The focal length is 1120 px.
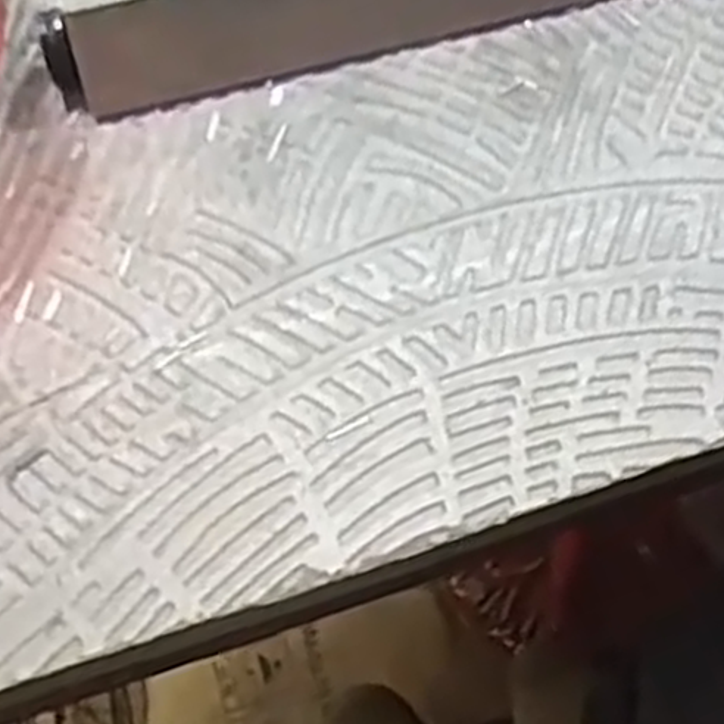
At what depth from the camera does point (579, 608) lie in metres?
0.93

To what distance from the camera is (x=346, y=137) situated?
0.37 meters

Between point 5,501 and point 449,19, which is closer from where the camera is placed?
point 5,501

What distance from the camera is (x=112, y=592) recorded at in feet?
1.00

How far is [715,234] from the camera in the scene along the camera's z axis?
0.34 m

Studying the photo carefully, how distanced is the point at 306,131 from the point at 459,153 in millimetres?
52

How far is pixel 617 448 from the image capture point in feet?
1.00

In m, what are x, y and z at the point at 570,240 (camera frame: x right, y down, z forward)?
(0.064, -0.037, 0.340)

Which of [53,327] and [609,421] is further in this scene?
[53,327]

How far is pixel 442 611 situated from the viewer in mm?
987

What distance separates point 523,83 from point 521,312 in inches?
3.53

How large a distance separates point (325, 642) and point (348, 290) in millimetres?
667

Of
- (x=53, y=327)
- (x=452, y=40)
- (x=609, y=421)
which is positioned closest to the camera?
(x=609, y=421)

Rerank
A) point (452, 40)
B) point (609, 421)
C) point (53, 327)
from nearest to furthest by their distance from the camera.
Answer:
point (609, 421)
point (53, 327)
point (452, 40)

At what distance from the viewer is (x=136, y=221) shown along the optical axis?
0.36m

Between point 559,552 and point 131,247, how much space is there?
25.97 inches

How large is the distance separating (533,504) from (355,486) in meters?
0.05

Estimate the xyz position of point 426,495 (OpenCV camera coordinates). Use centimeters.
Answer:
(1.8, 3.7, 30.7)

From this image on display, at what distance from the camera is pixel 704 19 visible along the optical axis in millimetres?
377

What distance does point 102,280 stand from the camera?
355mm

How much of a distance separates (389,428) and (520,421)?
3.7 centimetres

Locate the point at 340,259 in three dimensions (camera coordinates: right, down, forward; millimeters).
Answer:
(-6, -32, 349)

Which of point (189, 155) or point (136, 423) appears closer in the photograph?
point (136, 423)
